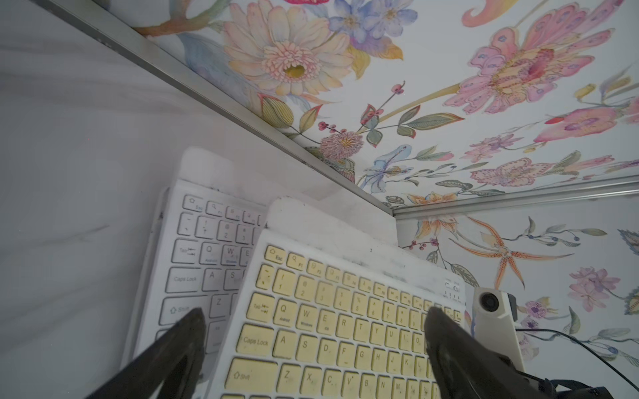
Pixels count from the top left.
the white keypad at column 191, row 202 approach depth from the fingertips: 7.2 centimetres
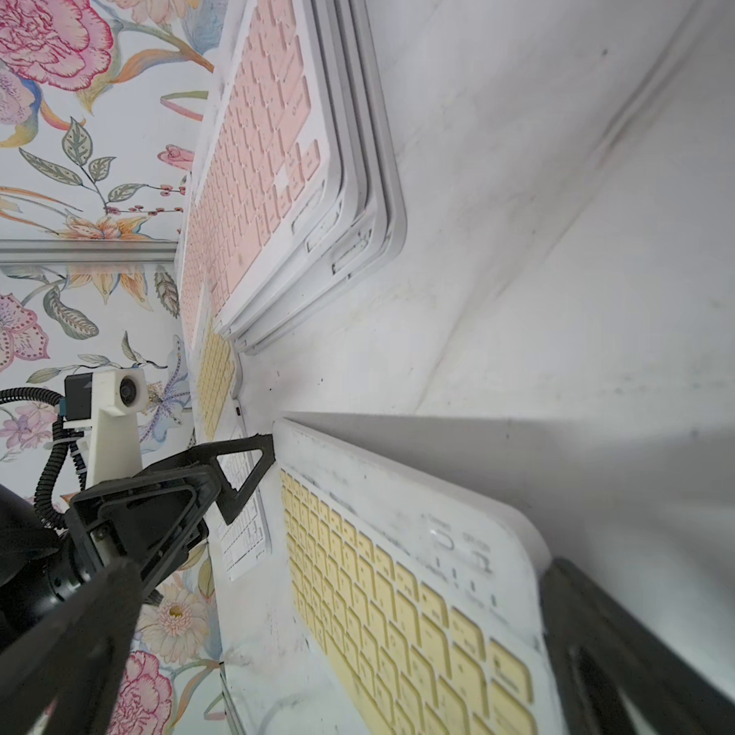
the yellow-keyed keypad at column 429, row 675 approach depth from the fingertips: 1.6 centimetres
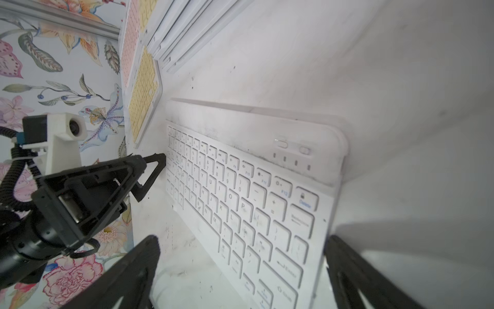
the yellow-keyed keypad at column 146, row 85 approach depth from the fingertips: 28.3 centimetres
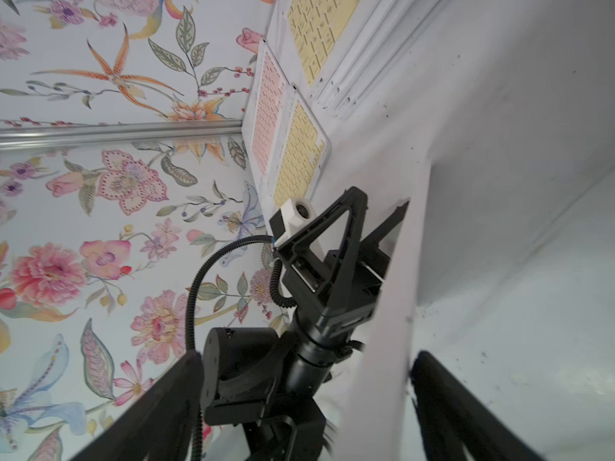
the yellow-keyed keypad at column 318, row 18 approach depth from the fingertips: 27.2 centimetres
